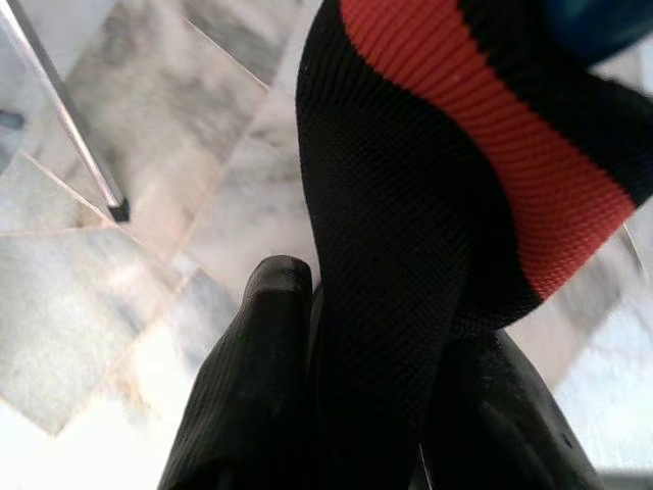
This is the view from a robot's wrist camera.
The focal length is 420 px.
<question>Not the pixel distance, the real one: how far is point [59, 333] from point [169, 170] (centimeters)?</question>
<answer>30.1 centimeters</answer>
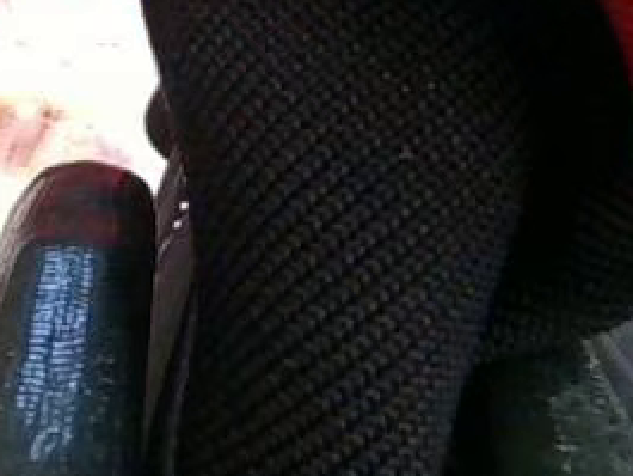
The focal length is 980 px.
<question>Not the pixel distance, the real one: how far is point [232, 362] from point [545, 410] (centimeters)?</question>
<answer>2.2 centimeters</answer>
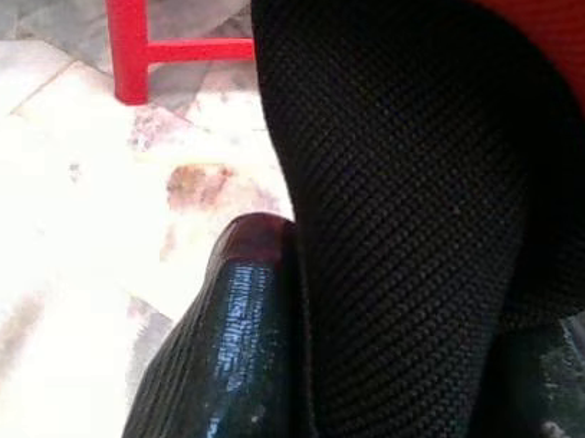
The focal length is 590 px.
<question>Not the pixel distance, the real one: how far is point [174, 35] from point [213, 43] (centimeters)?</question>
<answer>20.2 centimeters</answer>
